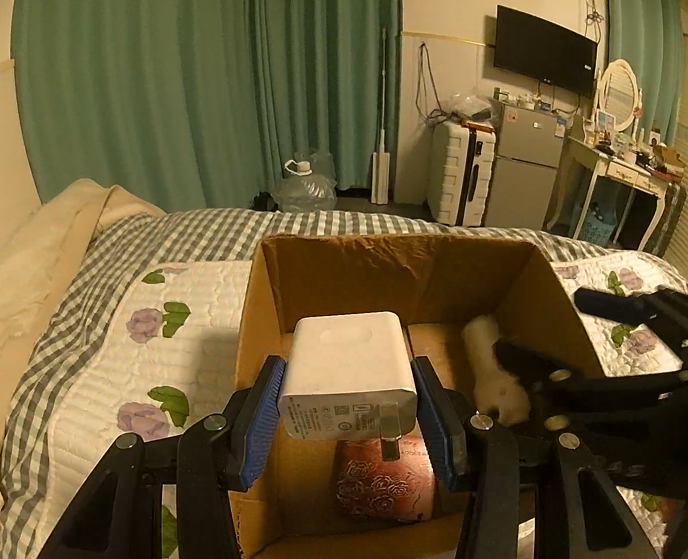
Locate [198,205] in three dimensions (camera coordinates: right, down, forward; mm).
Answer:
(-696, -355, 1347)

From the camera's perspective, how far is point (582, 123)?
4.292 feet

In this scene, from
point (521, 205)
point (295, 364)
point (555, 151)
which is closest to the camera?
point (295, 364)

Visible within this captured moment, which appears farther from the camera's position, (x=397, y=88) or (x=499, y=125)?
(x=397, y=88)

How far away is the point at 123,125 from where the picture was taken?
2.595 ft

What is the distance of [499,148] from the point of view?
54.25 inches

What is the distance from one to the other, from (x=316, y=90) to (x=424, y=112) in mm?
698

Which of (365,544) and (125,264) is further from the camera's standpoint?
(125,264)

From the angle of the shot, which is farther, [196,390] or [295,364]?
[196,390]

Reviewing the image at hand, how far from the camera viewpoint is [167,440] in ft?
0.220

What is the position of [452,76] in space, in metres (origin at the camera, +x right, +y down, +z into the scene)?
(0.654, -1.237, 1.513)

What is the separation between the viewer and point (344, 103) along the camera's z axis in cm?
176.8

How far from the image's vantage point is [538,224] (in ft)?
5.268

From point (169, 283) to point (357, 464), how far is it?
0.272 metres

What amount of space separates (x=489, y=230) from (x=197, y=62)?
4.749 feet

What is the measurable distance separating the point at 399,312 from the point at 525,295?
114 mm

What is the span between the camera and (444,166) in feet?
4.910

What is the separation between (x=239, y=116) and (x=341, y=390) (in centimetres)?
191.0

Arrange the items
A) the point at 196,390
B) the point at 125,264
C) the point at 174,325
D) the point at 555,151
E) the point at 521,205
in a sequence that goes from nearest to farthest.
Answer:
the point at 196,390, the point at 174,325, the point at 125,264, the point at 555,151, the point at 521,205

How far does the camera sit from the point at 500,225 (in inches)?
65.02

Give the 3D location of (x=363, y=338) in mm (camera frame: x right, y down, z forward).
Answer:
(8, 23, 121)

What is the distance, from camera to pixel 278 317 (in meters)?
0.250

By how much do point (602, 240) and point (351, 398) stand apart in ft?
6.902
